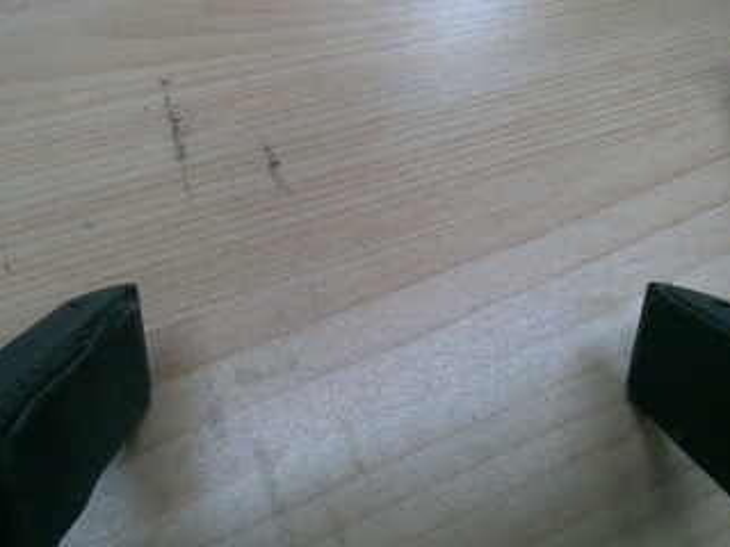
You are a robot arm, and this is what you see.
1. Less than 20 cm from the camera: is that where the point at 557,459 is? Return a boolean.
true
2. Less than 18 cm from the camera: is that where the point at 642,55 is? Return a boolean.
true
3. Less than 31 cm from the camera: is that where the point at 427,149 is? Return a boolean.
true
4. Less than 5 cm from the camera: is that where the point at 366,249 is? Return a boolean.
false
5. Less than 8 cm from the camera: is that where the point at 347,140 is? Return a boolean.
false
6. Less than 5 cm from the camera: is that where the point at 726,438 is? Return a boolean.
false
